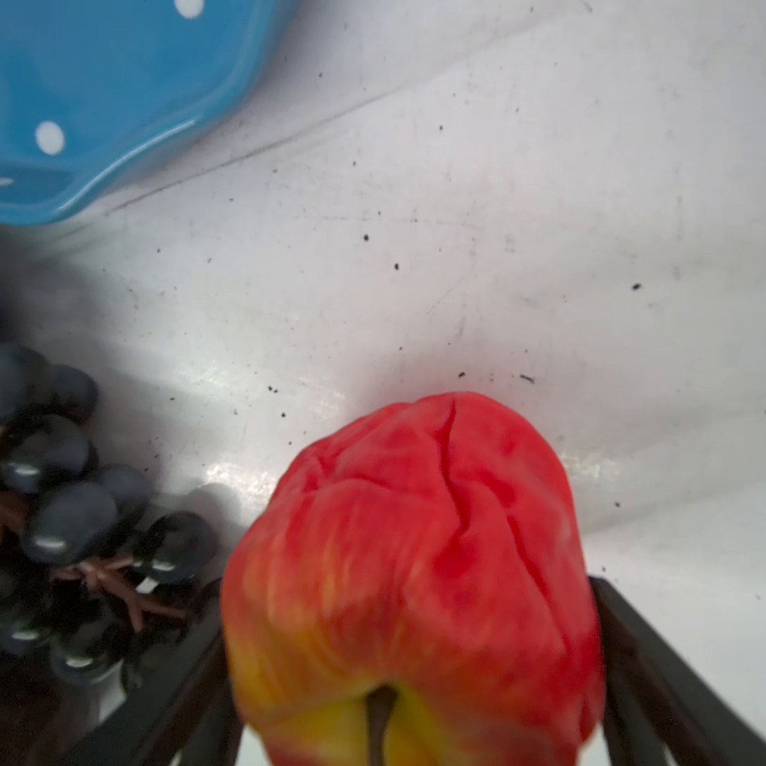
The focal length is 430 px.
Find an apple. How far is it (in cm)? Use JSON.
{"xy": [358, 623], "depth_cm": 5.9}
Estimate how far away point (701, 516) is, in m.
0.124
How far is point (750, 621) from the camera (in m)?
0.128
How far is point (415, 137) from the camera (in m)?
0.109
